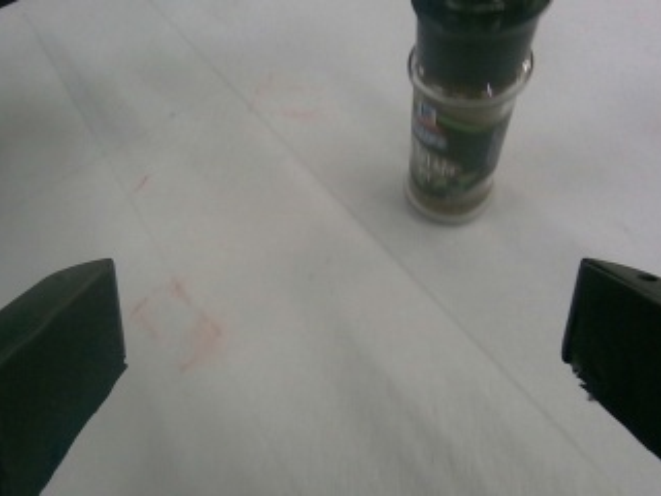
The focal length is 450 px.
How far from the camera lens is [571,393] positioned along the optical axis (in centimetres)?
17.5

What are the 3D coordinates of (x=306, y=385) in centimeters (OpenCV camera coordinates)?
(-1.0, 5.7, 18.7)

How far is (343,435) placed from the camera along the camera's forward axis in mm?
176

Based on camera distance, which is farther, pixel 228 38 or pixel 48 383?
pixel 228 38

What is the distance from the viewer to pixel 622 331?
3.20 inches

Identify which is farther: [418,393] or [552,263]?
[552,263]

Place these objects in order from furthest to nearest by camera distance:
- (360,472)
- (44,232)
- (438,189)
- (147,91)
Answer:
(147,91) > (44,232) > (438,189) > (360,472)

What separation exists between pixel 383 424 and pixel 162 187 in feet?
0.574

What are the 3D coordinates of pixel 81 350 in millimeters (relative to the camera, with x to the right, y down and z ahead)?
(-41, 17, 71)

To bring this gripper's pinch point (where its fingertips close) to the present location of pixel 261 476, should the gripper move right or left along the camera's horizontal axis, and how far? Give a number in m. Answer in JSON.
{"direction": "left", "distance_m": 0.028}

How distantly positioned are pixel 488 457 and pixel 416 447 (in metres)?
0.026

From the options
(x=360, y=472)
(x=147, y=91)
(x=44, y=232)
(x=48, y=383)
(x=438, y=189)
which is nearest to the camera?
(x=48, y=383)

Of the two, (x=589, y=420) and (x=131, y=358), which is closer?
(x=589, y=420)

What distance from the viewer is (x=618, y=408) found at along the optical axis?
0.274 feet

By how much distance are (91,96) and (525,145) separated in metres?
0.282

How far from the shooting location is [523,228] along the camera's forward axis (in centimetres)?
21.4

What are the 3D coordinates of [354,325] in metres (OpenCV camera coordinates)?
(0.010, 0.034, 0.198)

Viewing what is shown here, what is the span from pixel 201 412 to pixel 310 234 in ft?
0.317

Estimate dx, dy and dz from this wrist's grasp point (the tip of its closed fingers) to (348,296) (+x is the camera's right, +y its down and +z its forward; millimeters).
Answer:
(6, 16, 93)

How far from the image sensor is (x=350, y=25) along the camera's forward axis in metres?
0.309

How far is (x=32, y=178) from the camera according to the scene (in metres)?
0.269

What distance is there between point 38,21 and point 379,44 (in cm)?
29.5

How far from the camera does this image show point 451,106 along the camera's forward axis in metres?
0.158

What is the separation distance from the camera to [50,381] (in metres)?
0.063

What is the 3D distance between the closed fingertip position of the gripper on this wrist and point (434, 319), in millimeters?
97

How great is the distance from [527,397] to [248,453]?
110 millimetres

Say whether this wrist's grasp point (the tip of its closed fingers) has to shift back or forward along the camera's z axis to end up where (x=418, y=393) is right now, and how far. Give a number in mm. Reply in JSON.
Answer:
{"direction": "forward", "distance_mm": 68}
